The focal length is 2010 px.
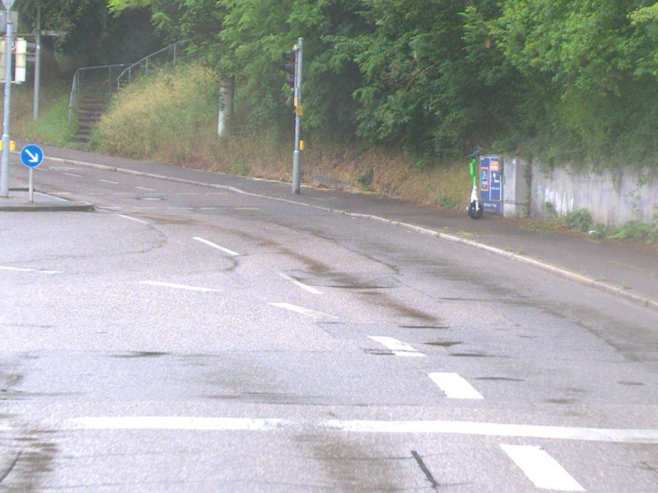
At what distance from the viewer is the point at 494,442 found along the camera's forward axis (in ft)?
37.4

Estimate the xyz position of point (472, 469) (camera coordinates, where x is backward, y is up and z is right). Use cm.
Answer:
(-1053, -116, 75)

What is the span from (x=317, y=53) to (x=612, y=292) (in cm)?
2018

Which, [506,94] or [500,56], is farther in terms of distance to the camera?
[506,94]

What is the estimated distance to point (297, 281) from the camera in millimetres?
23425

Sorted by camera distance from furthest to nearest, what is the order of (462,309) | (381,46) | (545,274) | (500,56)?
(381,46) → (500,56) → (545,274) → (462,309)

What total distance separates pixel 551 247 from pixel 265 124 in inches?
897

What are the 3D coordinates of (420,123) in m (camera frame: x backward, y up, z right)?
(-41.33, 2.52, 1.88)

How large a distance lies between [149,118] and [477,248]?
87.0 feet

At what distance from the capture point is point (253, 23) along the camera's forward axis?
50365mm

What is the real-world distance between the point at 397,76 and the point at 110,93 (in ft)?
64.3

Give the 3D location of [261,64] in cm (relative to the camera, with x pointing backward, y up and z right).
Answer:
(-4925, 443, -163)

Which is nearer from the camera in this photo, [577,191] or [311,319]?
[311,319]

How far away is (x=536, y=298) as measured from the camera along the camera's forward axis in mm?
22209

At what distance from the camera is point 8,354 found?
16.0 meters

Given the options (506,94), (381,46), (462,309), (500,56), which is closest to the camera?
(462,309)

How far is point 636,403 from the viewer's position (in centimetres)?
1366

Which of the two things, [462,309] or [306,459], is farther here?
[462,309]

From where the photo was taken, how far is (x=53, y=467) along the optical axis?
10.5 m

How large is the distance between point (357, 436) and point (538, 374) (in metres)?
3.96

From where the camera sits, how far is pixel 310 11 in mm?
43378

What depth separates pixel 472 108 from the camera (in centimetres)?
4001

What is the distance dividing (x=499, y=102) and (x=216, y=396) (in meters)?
24.3
